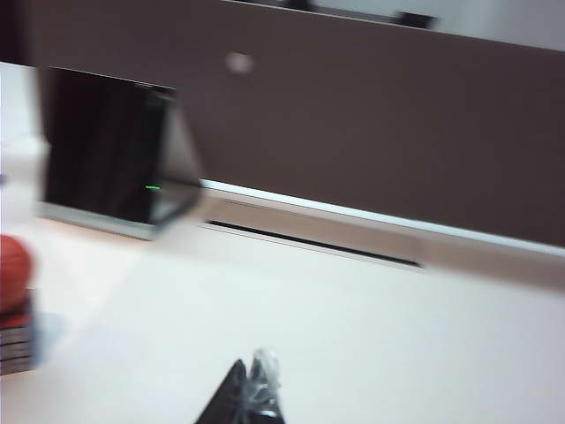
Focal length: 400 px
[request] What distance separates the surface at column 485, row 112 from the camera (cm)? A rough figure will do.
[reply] 65 cm.
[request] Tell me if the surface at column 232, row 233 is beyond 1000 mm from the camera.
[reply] No.
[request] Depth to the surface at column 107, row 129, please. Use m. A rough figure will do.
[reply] 0.61 m.
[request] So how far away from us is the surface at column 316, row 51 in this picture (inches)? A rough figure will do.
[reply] 26 in.
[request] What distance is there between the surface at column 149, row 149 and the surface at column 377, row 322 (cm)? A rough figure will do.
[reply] 41 cm.
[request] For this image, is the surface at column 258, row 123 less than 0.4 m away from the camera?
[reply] No.
